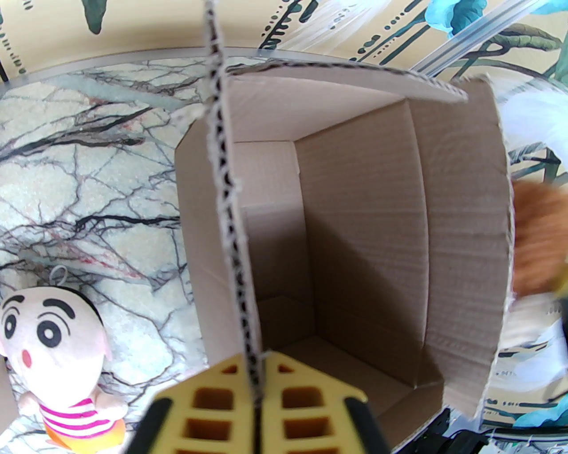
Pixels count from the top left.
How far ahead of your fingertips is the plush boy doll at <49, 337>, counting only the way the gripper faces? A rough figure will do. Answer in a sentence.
The fingertips would draw even with the plush boy doll at <49, 337> after a forward move of 2 in.
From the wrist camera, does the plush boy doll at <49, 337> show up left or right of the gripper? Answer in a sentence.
To center on the plush boy doll at <49, 337>, the arm must translate left.
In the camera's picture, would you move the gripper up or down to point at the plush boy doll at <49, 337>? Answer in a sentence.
In the camera picture, the jaws need to travel toward the plush boy doll at <49, 337> by going down.
